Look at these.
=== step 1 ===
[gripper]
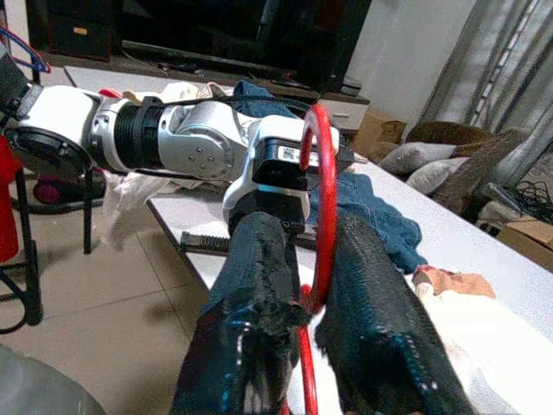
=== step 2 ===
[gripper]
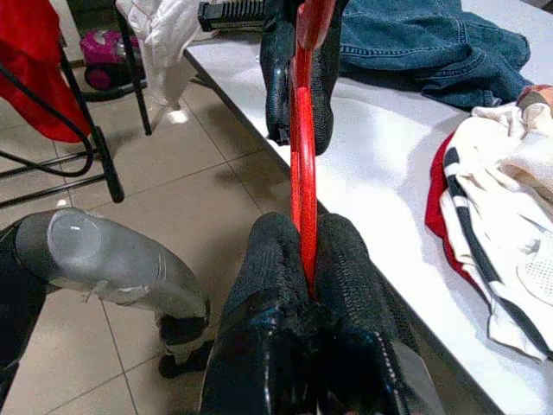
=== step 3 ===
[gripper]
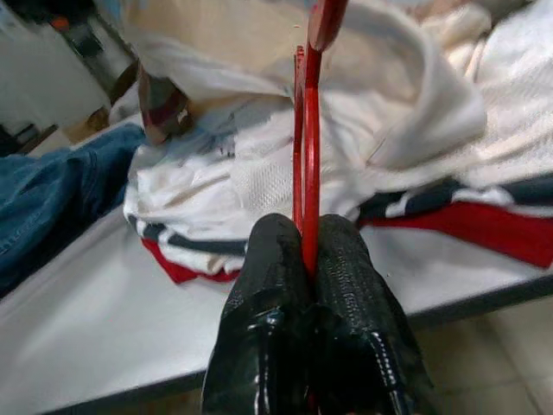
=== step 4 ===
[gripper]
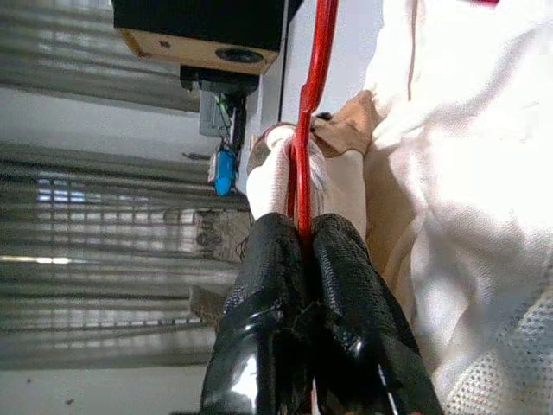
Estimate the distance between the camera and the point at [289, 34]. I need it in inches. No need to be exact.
The depth of the point at [289, 34] is 30 in.
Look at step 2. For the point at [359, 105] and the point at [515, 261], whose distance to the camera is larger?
Of the two, the point at [359, 105] and the point at [515, 261], the farther is the point at [359, 105].
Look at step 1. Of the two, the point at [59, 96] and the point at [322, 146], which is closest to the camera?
Depth-wise, of the point at [59, 96] and the point at [322, 146], the nearer is the point at [322, 146].
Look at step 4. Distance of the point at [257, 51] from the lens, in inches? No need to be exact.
Seen from the camera, the point at [257, 51] lies at a depth of 32 in.
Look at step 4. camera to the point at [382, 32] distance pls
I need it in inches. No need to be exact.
The point at [382, 32] sits 10 in from the camera.
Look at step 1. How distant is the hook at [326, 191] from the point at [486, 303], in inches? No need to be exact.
The direct distance between the point at [486, 303] and the hook at [326, 191] works out to 20 in.
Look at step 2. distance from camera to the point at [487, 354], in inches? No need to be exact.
The point at [487, 354] sits 10 in from the camera.
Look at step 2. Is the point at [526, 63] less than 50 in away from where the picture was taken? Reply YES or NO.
YES.
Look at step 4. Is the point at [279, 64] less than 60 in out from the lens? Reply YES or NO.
YES.
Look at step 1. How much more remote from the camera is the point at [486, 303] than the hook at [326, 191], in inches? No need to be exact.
Compared with the hook at [326, 191], the point at [486, 303] is farther from the lens by 16 in.
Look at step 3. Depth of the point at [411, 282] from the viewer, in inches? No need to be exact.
The point at [411, 282] sits 7 in from the camera.
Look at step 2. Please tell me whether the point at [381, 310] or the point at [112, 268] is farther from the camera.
Of the pair the point at [381, 310] and the point at [112, 268], the one farther out is the point at [112, 268].
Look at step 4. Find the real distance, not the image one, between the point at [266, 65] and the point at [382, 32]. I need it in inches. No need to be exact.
The straight-line distance between the point at [266, 65] and the point at [382, 32] is 27 in.
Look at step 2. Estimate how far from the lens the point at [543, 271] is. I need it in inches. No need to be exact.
The distance from the camera to the point at [543, 271] is 10 in.
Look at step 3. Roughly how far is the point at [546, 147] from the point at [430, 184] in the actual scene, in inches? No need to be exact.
The Euclidean distance from the point at [546, 147] to the point at [430, 184] measures 2 in.
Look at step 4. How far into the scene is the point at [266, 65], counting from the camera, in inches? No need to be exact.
The scene depth at the point at [266, 65] is 35 in.
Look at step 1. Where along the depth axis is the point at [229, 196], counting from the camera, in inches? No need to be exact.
The estimated depth of the point at [229, 196] from the camera is 11 in.
